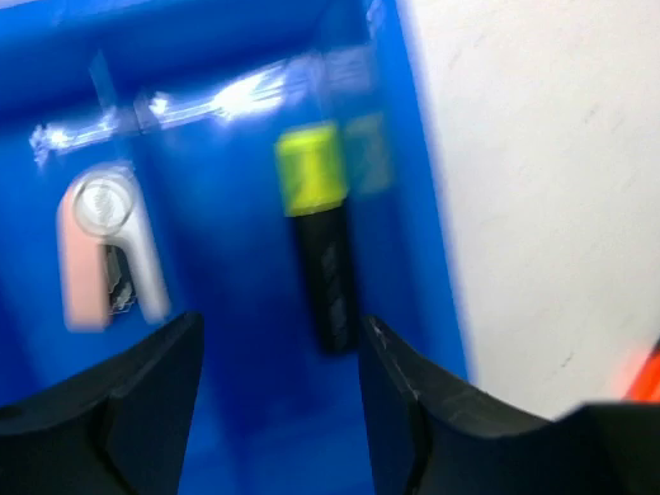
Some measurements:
Measured from the camera, the spot at pixel (268, 26) is 7.2 inches away.
In camera coordinates, the yellow highlighter at (321, 244) has a depth of 8.5 inches.
A straight line from the tray at (413, 187) to the spot at pixel (325, 135) would be 2.6 inches long.
distance from the spot at pixel (559, 18) to the yellow highlighter at (321, 244) is roughly 6.0 inches
The direct distance between the spot at pixel (268, 26) and the spot at pixel (547, 52) works out to 5.4 inches.
The estimated depth of the spot at pixel (602, 9) from the camera is 9.6 inches.
Looking at the spot at pixel (646, 235) and the tray at (413, 187), the camera sits closer to the tray at (413, 187).
